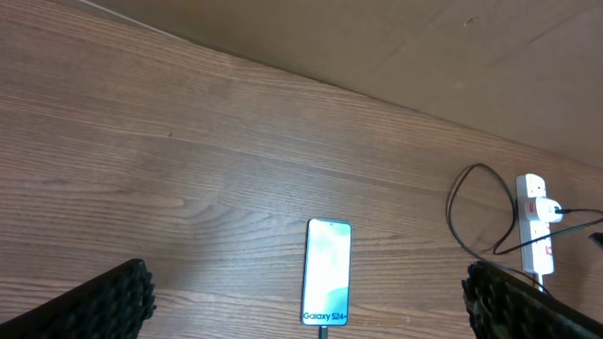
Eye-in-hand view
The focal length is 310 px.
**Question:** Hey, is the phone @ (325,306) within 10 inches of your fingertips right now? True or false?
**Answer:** false

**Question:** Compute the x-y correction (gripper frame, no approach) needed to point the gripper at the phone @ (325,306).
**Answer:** 1.4 inches to the right, then 12.7 inches down

